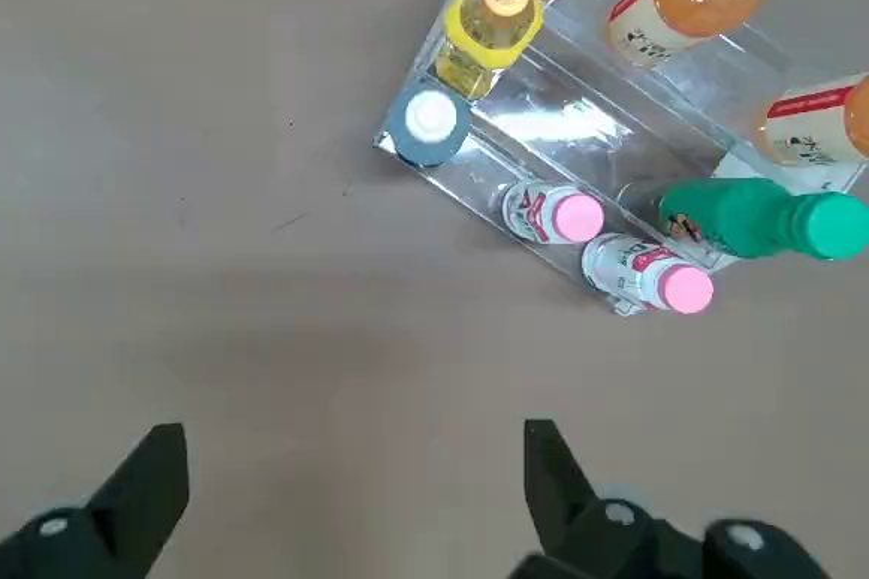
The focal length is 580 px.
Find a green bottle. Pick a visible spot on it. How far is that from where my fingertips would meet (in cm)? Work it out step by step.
Where the fingertips would meet: pixel (360, 425), depth ~ 15.6 cm
Green bottle: pixel (751, 219), depth ~ 43.2 cm
Forward = object depth - fingertip depth = 43.2 - 15.6 = 27.6 cm
Right of the fingertips ~ 27.8 cm
Down from the fingertips ~ -5.7 cm
Total distance = sqrt(forward**2 + right**2 + down**2) = sqrt(27.6**2 + 27.8**2 + (-5.7)**2) = 39.6 cm
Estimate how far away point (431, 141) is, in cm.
45.3
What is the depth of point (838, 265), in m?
0.664
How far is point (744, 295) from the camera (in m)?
0.669
